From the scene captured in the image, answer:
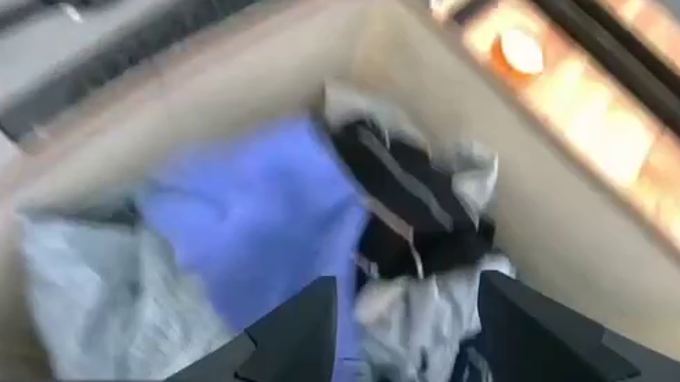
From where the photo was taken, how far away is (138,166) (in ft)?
0.75

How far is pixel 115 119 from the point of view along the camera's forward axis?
0.20m

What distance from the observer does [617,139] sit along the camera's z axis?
1.663 ft

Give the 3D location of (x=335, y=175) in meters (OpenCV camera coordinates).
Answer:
(-0.002, -0.008, 0.236)

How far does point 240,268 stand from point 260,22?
0.12 m

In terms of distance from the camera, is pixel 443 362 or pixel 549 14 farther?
pixel 549 14

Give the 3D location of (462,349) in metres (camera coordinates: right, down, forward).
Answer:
(0.068, 0.088, 0.238)

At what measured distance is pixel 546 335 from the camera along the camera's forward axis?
0.225 ft

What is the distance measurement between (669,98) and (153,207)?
1.988 ft

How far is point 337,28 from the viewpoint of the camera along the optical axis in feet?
0.90

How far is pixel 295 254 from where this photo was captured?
221 millimetres

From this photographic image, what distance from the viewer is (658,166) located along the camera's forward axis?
0.51 m

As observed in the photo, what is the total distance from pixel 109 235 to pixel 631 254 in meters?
0.28

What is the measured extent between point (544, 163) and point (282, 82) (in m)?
0.16

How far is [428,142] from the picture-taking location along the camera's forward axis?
323 millimetres

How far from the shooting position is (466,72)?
264 mm

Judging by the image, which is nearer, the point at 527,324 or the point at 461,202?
the point at 527,324

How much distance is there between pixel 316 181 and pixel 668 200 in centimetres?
46.8

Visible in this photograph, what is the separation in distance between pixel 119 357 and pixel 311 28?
19.4cm

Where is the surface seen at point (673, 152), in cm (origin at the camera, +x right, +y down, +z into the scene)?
(40.7, -4.8, 51.8)

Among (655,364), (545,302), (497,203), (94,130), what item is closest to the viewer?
(655,364)

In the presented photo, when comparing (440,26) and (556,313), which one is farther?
(440,26)

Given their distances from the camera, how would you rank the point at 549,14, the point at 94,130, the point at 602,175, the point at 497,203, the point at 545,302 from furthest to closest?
the point at 549,14
the point at 497,203
the point at 602,175
the point at 94,130
the point at 545,302
